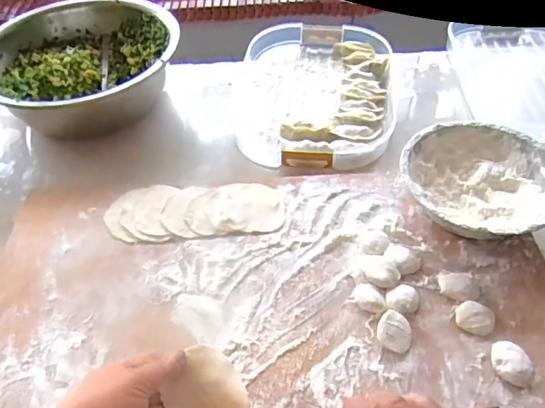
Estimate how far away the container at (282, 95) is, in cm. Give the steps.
Endpoints: (236, 105), (395, 105)
Real size: about 23.5 cm
Size in pixels = 395 - 236 = 159 px
Focal length: about 500 px
Depth = focal length * real size / size in pixels = 500 * 23.5 / 159 = 73.9 cm
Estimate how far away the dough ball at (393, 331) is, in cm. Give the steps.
Endpoints: (393, 310), (393, 352)
Real size: about 3.9 cm
Size in pixels = 352 - 310 = 42 px
Depth = focal length * real size / size in pixels = 500 * 3.9 / 42 = 46.4 cm
